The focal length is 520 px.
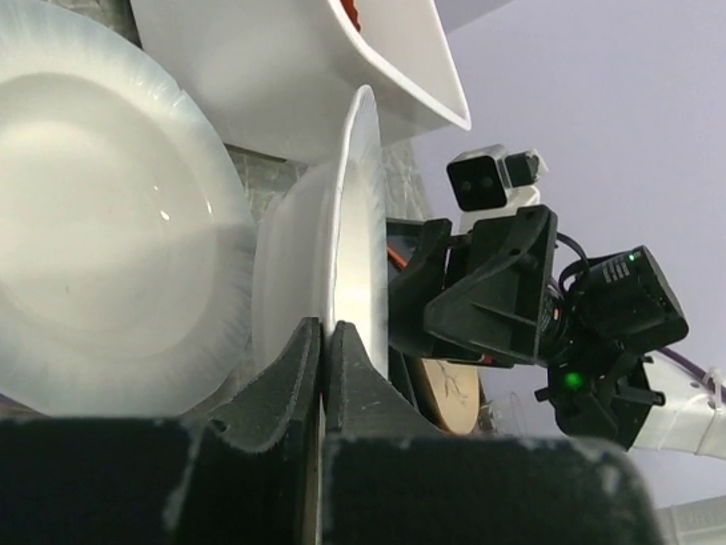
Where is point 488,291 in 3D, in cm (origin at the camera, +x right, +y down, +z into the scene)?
(7.1, 1.1, 29.9)

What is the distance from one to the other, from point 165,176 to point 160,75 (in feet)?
0.19

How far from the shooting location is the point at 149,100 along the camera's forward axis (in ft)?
0.98

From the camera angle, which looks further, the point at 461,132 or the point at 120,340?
the point at 461,132

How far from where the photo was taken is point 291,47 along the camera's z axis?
0.29 m

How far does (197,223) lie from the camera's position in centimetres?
32.5

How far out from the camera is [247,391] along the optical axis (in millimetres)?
92

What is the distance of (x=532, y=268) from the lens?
0.32 meters

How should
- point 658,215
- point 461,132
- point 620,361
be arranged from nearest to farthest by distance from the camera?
point 620,361 → point 658,215 → point 461,132

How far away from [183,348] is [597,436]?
12.41 inches

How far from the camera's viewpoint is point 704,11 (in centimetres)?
73.1

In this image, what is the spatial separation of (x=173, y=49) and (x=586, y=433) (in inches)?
15.99

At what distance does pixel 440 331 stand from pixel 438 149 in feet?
2.26

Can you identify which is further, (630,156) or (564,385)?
(630,156)

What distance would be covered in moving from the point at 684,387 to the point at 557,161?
0.50m

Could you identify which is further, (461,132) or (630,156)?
(461,132)

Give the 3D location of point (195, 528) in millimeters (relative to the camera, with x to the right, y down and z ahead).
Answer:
(-12, 18, 37)

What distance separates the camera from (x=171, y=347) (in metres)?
0.27

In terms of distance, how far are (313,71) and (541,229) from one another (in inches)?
6.58

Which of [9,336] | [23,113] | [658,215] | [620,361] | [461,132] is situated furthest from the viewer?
[461,132]

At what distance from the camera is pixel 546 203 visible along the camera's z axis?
0.84 meters

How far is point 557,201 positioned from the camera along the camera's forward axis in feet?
2.73

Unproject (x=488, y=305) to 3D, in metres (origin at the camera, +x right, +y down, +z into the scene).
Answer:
(0.070, 0.019, 0.295)
